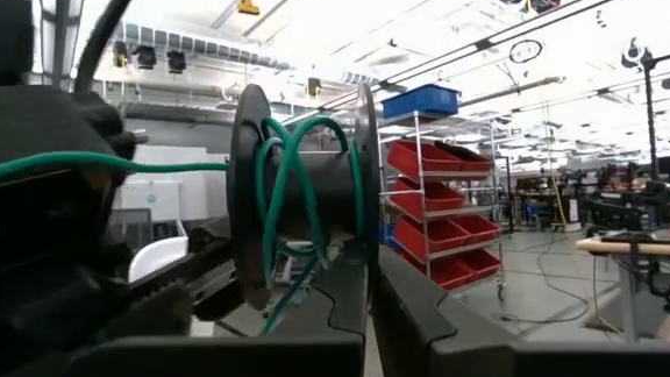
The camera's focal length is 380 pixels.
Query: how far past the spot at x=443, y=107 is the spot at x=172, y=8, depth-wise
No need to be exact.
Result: 0.5 metres
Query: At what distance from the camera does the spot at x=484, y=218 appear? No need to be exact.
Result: 3.6 metres
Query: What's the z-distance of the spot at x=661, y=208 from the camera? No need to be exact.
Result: 2.0 metres
